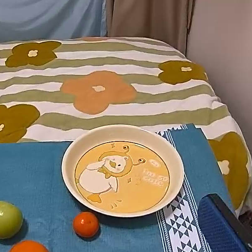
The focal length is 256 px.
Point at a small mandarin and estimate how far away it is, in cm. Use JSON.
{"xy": [86, 224], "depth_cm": 33.5}
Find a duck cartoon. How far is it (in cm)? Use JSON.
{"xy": [99, 178], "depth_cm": 42.9}
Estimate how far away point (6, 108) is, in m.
0.910
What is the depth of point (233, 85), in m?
1.056
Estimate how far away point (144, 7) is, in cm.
142.9
